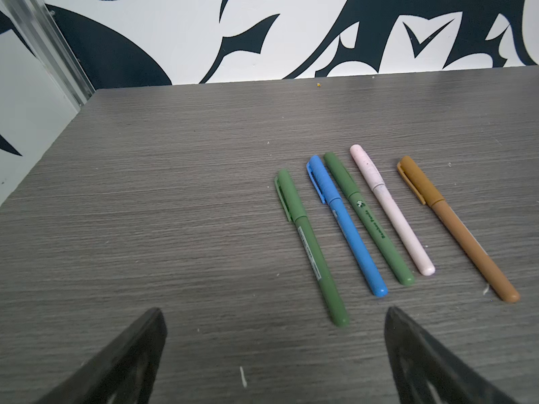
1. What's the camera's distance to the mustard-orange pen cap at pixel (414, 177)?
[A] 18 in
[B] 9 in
B
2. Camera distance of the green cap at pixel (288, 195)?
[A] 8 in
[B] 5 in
A
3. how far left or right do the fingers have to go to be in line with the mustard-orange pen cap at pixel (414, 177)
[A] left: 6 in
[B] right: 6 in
B
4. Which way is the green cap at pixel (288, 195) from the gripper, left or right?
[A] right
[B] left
A
